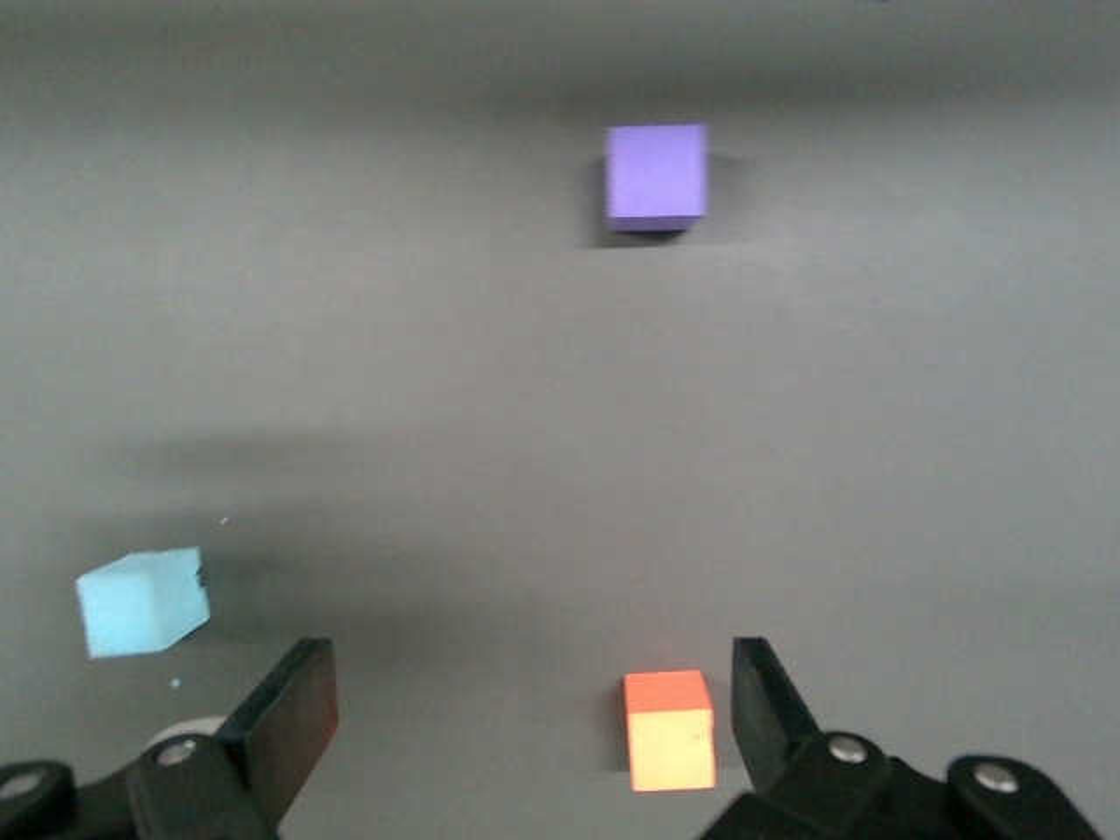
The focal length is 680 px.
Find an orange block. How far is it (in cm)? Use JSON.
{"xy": [669, 730], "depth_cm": 50.6}
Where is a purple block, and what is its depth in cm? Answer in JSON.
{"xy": [657, 174], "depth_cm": 45.9}
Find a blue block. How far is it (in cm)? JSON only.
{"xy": [144, 604], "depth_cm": 50.4}
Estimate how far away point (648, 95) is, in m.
0.508
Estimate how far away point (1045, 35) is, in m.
0.493
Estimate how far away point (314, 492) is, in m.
0.553
